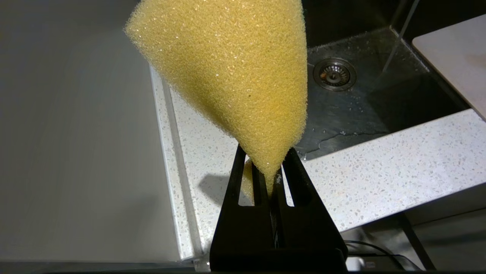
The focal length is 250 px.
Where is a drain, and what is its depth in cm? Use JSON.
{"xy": [335, 73], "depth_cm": 69.9}
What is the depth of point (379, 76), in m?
0.671
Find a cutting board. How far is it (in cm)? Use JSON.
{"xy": [451, 46], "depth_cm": 43.6}
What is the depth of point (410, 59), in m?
0.676
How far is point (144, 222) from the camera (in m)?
0.315
